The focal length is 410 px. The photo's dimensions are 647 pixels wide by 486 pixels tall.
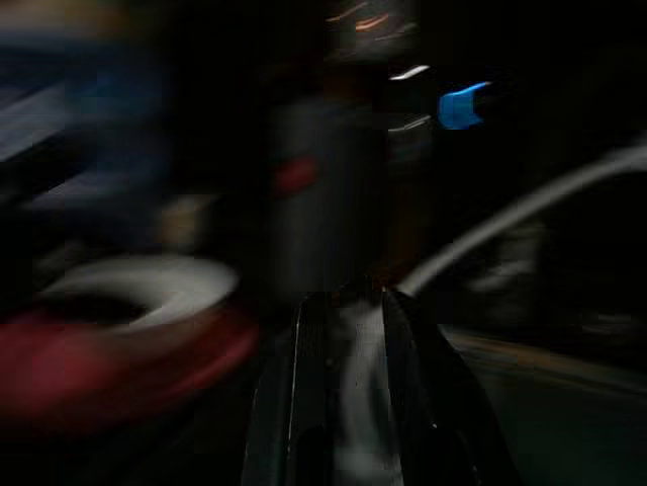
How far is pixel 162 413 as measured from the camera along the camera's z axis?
0.32m

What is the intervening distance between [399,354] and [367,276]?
436 millimetres

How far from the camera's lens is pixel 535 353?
1.446ft

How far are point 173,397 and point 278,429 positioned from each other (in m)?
0.30

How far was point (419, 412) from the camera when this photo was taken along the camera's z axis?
0.232 ft

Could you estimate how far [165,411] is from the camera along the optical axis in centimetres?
31.6

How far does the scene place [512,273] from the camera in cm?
47.5

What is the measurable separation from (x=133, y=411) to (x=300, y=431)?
0.973ft

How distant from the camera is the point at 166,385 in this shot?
12.76 inches

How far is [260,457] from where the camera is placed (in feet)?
0.20

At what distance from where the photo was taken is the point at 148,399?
31.4 centimetres

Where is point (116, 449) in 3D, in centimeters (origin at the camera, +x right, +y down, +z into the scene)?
(-14.7, 14.9, 28.6)

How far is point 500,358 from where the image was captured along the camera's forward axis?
0.45m

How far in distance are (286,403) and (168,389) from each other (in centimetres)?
29.5

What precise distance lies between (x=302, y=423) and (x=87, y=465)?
0.922ft

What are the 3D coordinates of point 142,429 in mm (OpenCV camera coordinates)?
(-137, 143, 303)

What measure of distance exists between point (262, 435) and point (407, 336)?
0.04 m

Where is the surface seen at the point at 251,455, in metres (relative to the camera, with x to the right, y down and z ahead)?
(-0.011, 0.034, 0.063)
